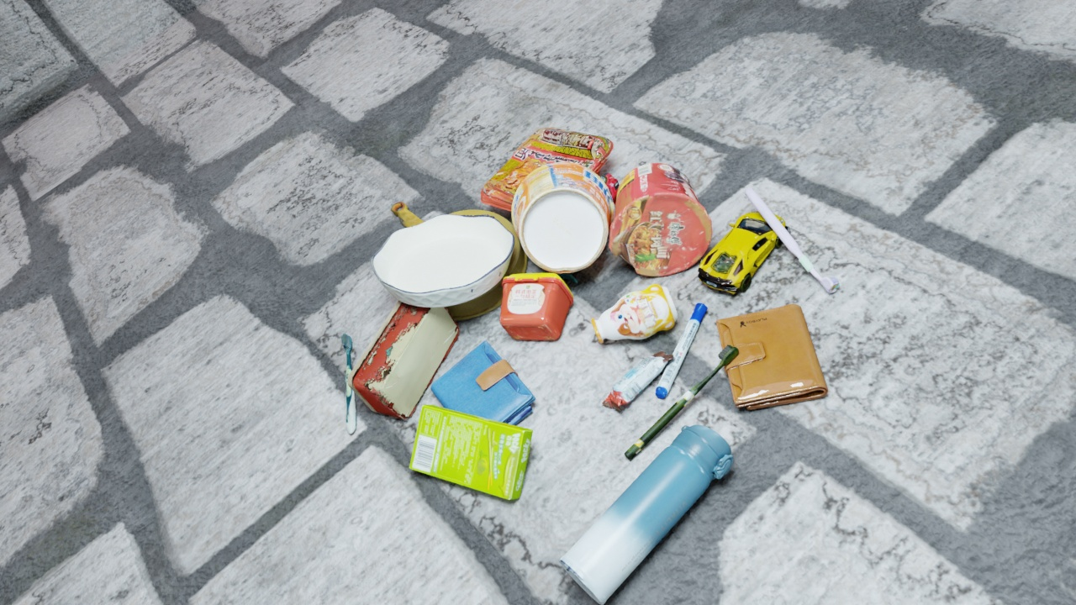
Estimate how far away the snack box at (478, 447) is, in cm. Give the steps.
Endpoints: (414, 440), (527, 467)
Physical span: about 14.4 cm
Span in pixels = sqrt((527 - 414)^2 + (467 - 440)^2) = 116 px
Focal length: about 770 px
Distance from the camera = focal length * physical span / span in pixels = 770 * 14.4 / 116 = 95.6 cm
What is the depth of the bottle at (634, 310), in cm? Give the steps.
Endpoints: (594, 332), (674, 303)
Physical span: about 11.2 cm
Span in pixels = sqrt((674 - 594)^2 + (332 - 303)^2) = 85 px
Distance from the camera = focal length * physical span / span in pixels = 770 * 11.2 / 85 = 101.5 cm
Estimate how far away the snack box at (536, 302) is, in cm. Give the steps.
Endpoints: (501, 304), (572, 304)
Physical span: about 9.9 cm
Span in pixels = 572 - 501 = 71 px
Distance from the camera = focal length * physical span / span in pixels = 770 * 9.9 / 71 = 107.4 cm
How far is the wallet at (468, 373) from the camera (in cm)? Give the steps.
Endpoints: (464, 356), (519, 423)
Physical span: about 11.5 cm
Span in pixels = sqrt((519 - 464)^2 + (423 - 356)^2) = 87 px
Distance from the camera = focal length * physical span / span in pixels = 770 * 11.5 / 87 = 101.8 cm
